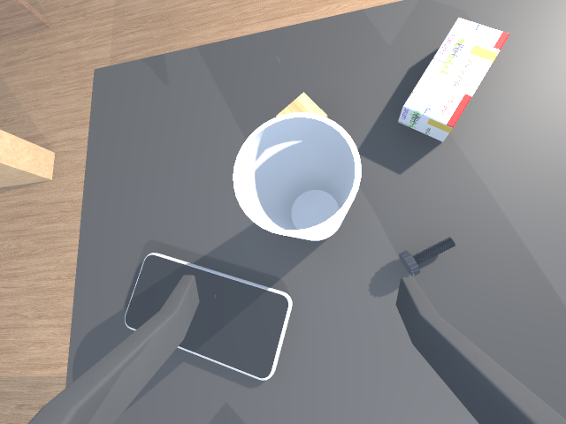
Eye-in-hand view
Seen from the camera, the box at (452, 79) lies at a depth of 233 millimetres.
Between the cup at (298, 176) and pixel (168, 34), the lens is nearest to the cup at (298, 176).
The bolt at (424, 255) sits 224 millimetres from the camera.
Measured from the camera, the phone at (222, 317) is 250 millimetres away.
